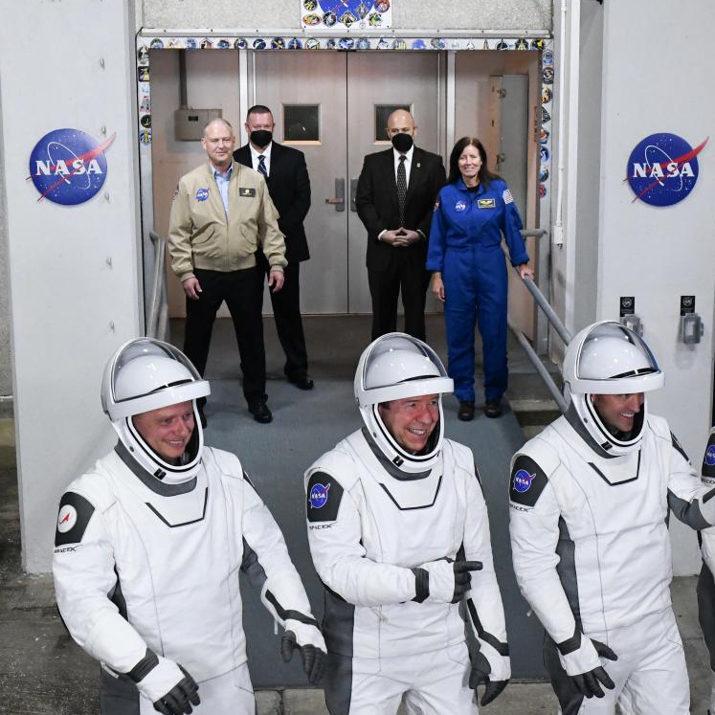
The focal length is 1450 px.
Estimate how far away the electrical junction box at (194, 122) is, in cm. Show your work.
Edges: (174, 116), (221, 116)
Physical size ≈ 37.7 cm
Size in pixels = 221 - 174 = 47 px
Depth = focal length * physical size / size in pixels = 1450 * 37.7 / 47 = 1163.1 cm
